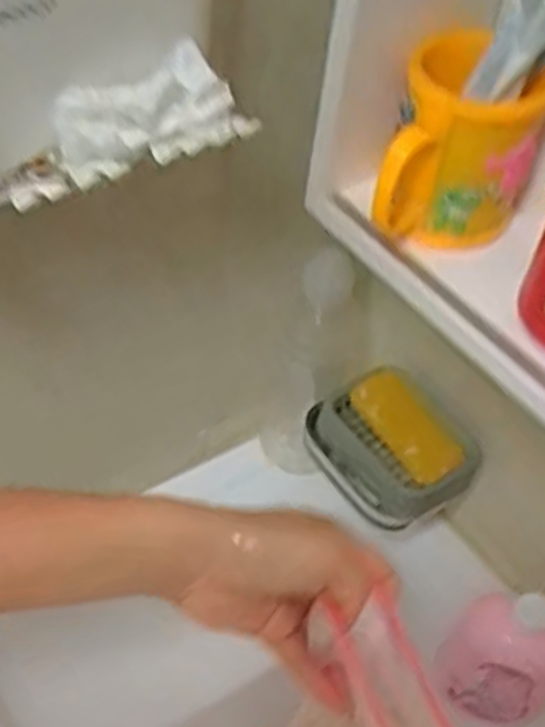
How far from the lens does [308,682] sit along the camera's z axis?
494mm

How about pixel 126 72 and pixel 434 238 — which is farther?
pixel 434 238

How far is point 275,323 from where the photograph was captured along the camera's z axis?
2.581 feet

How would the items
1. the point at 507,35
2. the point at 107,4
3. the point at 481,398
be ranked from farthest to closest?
1. the point at 481,398
2. the point at 507,35
3. the point at 107,4

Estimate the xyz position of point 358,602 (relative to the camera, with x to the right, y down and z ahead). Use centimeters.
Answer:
(4.5, 12.6, 46.5)

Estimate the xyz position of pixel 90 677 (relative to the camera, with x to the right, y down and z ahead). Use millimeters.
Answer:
(-145, 250, 678)

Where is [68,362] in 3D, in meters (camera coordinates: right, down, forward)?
(-0.147, 0.001, 0.645)

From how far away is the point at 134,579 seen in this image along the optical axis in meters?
0.426

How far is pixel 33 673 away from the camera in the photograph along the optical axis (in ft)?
2.148

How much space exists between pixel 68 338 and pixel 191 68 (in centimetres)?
21.2

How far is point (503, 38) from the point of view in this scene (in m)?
0.544

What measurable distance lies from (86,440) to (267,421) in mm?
208

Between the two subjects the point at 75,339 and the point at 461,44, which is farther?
the point at 75,339

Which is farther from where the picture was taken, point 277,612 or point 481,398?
point 481,398

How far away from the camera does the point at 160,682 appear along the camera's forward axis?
0.702 meters

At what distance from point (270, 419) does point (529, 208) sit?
1.158ft

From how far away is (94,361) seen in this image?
26.13 inches

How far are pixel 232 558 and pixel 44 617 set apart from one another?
0.977ft

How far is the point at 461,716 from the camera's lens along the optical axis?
71.9 cm

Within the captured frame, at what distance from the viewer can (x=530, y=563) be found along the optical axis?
75.4 cm

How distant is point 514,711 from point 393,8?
1.654ft

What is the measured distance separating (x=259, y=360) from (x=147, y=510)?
1.290 ft

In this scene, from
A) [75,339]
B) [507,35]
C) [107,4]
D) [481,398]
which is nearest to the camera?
[107,4]
